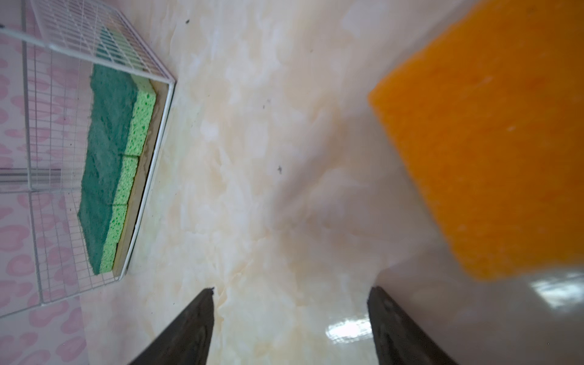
Determine whether the gripper is lined up with the orange sponge to a tolerance of 41 mm. Return a boolean.
false
Say the depth of the orange sponge. Use a full sentence.
The orange sponge has a depth from the camera of 64 mm.
